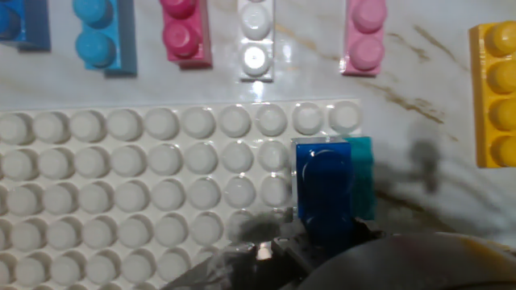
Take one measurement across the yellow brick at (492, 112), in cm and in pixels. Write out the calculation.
Real span ~ 12.4 cm
Endpoints: (492, 23), (492, 167)
Span in pixels = 167 - 23 = 144 px
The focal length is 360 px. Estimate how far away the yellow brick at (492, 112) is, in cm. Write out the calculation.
Depth = focal length * real span / span in pixels = 360 * 12.4 / 144 = 31.0 cm
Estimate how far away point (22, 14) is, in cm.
30.4
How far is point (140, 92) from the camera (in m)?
0.347
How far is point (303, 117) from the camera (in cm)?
30.6
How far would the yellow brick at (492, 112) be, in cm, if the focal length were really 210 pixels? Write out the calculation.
Depth = focal length * real span / span in pixels = 210 * 12.4 / 144 = 18.1 cm
